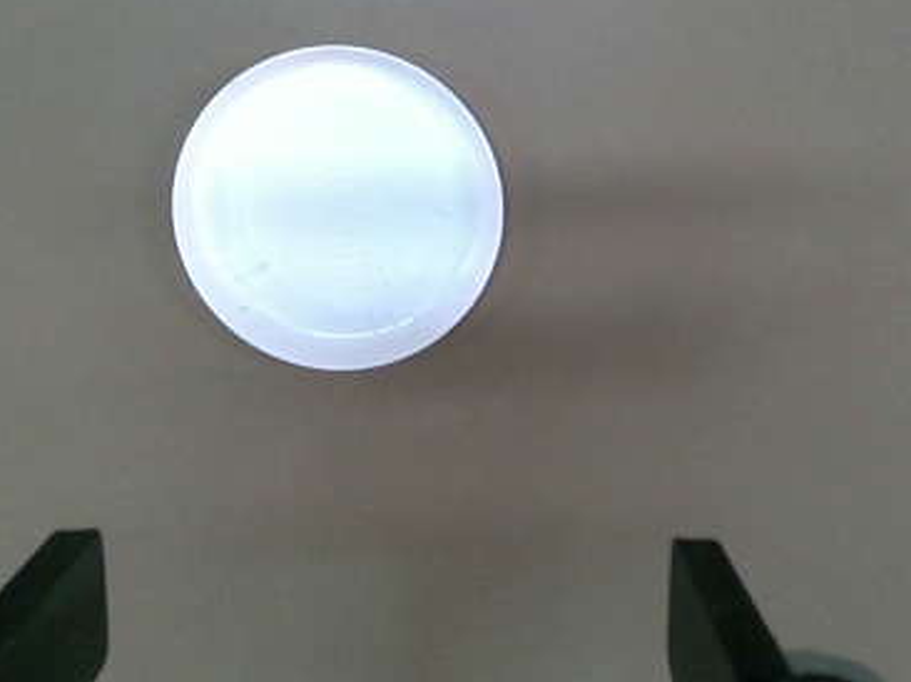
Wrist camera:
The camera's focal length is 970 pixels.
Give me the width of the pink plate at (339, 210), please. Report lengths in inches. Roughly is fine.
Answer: 7 in
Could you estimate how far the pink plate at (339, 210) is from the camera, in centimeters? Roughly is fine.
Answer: 55 cm
